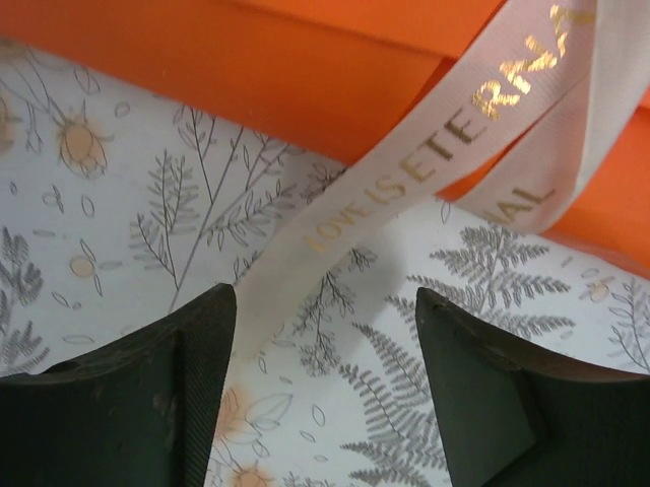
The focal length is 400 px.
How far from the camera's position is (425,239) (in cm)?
15.8

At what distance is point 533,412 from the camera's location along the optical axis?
0.064 m

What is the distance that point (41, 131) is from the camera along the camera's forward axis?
0.142 m

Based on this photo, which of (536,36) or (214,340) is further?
(214,340)

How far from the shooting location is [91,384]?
0.198ft

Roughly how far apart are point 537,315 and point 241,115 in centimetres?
14.5

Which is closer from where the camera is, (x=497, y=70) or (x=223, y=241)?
(x=497, y=70)

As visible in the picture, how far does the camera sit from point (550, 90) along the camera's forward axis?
3.55 inches

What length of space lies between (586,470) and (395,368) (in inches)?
4.84

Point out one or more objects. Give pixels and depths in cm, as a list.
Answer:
- paper [284, 71]: 10.0 cm
- ribbon [426, 167]: 10.9 cm

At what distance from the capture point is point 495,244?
158mm

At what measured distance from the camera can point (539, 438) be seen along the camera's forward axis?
63mm

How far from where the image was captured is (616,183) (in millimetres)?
106

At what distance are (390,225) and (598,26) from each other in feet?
0.289

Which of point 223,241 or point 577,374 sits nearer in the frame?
point 577,374

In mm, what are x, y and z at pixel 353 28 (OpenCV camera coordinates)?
(7, -48, 89)

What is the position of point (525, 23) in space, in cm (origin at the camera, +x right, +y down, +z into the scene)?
(4.4, -4.8, 8.5)

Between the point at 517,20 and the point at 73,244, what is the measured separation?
16.5cm
